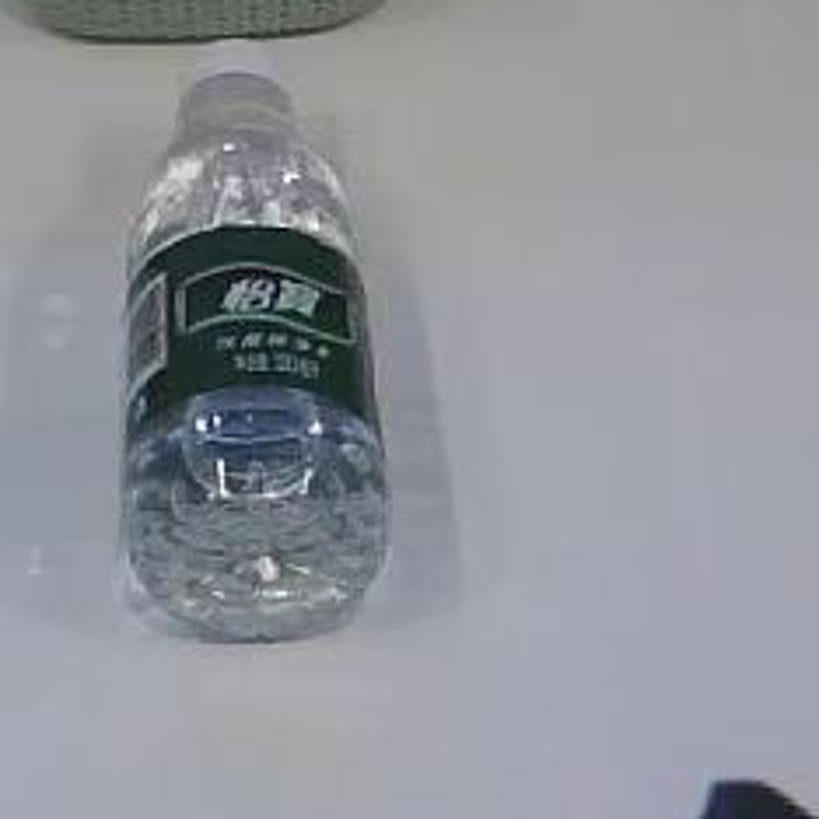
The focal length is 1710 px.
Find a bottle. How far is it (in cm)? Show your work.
Pixel: (250, 351)
Edges: (124, 357), (372, 357)
Size in pixels = 372 − 124 = 248 px
Actual size ≈ 5.8 cm
Depth = focal length × actual size ÷ size in pixels = 1710 × 5.8 ÷ 248 = 40.0 cm
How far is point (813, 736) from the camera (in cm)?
38.1
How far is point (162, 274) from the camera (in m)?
0.408
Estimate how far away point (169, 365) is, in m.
0.386
